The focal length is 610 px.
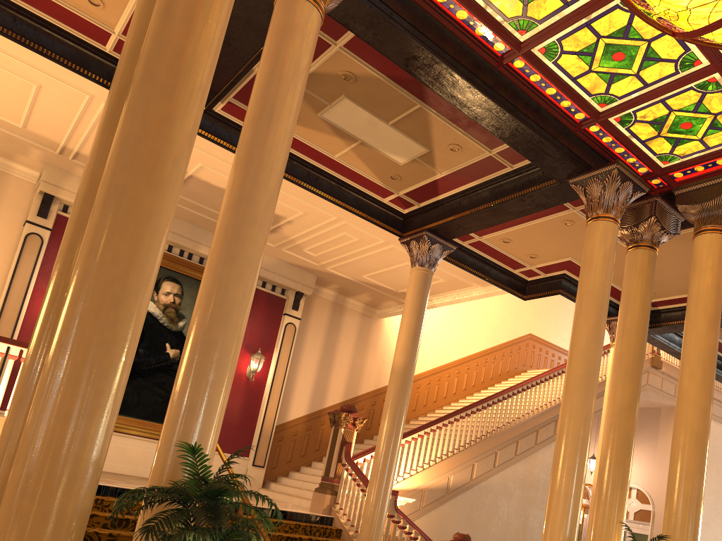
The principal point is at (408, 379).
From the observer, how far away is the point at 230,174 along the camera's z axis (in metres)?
4.18

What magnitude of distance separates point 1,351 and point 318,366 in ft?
24.4

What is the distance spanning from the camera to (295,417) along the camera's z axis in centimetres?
1353

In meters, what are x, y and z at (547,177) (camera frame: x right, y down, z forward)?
(1.63, -2.43, 7.36)

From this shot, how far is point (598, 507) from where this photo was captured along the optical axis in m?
6.75

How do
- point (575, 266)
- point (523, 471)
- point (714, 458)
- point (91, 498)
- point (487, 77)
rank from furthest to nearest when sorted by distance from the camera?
1. point (714, 458)
2. point (523, 471)
3. point (575, 266)
4. point (487, 77)
5. point (91, 498)

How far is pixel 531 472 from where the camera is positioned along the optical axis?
1271 centimetres

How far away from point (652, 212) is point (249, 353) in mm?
8371

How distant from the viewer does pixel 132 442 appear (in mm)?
11195

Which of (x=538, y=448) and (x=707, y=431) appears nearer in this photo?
(x=707, y=431)

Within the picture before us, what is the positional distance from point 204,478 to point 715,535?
1795 centimetres

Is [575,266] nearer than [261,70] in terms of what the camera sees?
No

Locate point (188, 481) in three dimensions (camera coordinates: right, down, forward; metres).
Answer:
(-1.15, 0.54, 3.22)

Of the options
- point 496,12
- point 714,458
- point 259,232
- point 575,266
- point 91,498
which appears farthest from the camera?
point 714,458

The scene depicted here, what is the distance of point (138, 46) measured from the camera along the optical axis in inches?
146

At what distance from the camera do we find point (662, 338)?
12220mm

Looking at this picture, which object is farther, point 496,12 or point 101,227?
point 496,12

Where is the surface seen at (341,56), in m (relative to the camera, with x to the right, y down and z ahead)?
(-0.73, -3.27, 6.19)

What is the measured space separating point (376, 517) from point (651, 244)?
4.97 meters

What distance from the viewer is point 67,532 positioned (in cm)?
263

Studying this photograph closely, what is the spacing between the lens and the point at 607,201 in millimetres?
6751

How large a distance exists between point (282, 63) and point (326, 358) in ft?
32.9

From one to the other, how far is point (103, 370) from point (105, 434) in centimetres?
29
